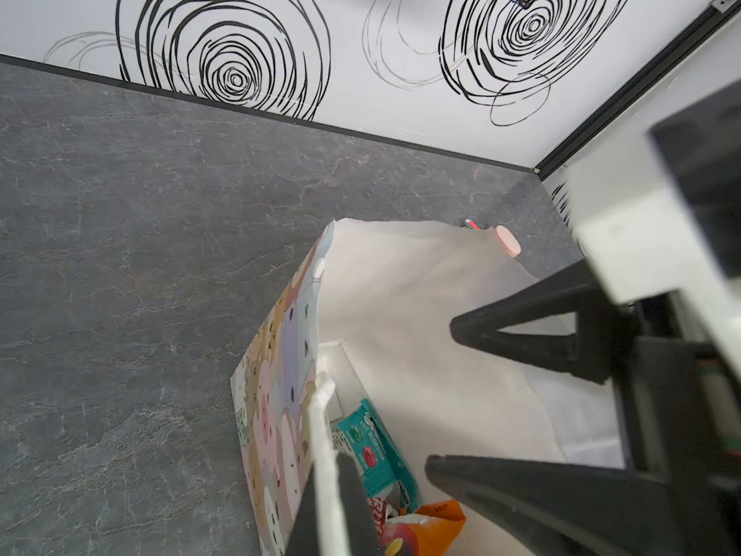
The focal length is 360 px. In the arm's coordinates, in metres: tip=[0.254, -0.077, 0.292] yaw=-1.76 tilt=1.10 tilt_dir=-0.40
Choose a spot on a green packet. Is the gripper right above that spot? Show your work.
Green packet: at (361, 438)
Where the gripper would land: (206, 506)
Gap right in the image ≈ 0.131 m
Gap up in the image ≈ 0.053 m
Image right, in the arm's axes = (cos(yaw), sin(yaw)) = (cos(-1.76), sin(-1.76)) = (-0.188, -0.982)
Image up, in the arm's axes = (-sin(yaw), cos(yaw)) = (0.982, -0.188)
Move = gap right × image right + gap up × image up = 0.131 × (-0.188, -0.982) + 0.053 × (0.982, -0.188) = (0.027, -0.139) m
New position = tip + move = (0.254, -0.077) + (0.027, -0.139) = (0.281, -0.216) m
Distance to move = √(0.027² + (-0.139)²) = 0.142 m
Lined up (within 0.02 m)? 0.142 ≥ 0.02, so no
